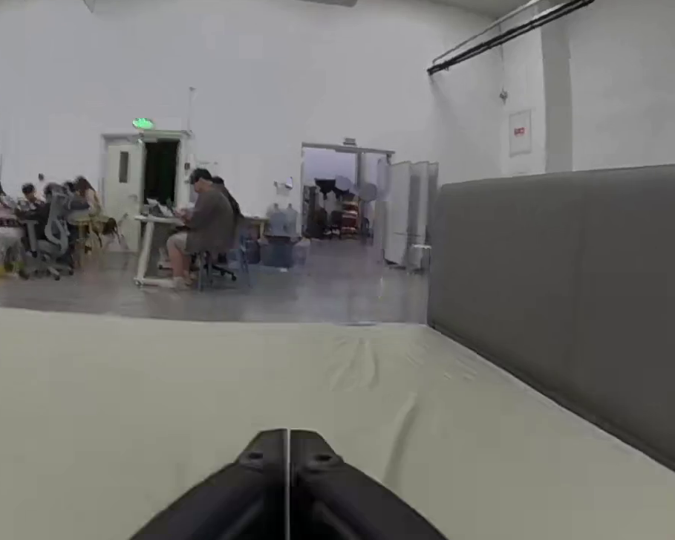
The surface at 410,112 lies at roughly 7.67m from the camera.
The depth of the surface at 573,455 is 0.63m.
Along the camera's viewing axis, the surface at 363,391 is 0.91m out.
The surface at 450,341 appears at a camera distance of 1.33m.
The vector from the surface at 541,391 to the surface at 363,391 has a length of 0.43m.
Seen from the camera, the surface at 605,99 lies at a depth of 6.30m.
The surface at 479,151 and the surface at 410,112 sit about 1.72m from each other.
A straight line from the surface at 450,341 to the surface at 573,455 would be 0.71m long.
